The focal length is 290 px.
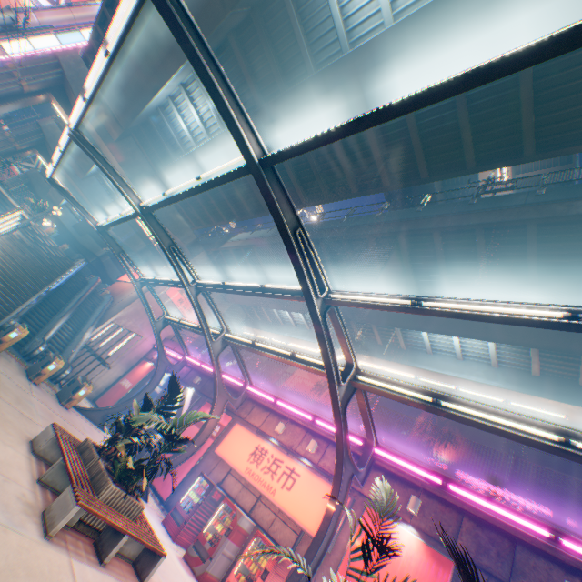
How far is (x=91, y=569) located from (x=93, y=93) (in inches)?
415

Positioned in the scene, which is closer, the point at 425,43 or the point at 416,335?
the point at 425,43

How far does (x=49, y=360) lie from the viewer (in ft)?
45.8

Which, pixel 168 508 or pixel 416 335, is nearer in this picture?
pixel 168 508

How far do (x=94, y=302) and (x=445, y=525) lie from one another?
2844 centimetres

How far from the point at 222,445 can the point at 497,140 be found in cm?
1677

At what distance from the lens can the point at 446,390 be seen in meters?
18.2

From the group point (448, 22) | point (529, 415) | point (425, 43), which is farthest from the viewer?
point (529, 415)

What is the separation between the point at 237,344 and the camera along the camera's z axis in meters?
12.8

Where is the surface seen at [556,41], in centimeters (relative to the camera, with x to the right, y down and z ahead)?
(247, -232, 271)

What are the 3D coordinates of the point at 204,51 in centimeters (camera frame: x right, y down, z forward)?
(-149, -411, 499)

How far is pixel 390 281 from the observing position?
57.3ft

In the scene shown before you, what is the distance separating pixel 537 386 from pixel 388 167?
1317cm

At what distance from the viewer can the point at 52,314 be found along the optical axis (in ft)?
68.1

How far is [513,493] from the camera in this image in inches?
326

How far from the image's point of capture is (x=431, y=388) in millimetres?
18969

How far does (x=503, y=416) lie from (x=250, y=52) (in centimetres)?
1710

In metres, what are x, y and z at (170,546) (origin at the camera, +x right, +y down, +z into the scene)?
(-3.93, 8.33, 9.50)

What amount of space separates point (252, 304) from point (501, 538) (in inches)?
872

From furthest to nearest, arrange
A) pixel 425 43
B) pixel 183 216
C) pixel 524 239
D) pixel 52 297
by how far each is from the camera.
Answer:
pixel 183 216 → pixel 52 297 → pixel 524 239 → pixel 425 43

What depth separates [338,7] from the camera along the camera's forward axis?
10.6m

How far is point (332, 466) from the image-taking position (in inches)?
432

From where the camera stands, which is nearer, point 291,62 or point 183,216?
point 291,62
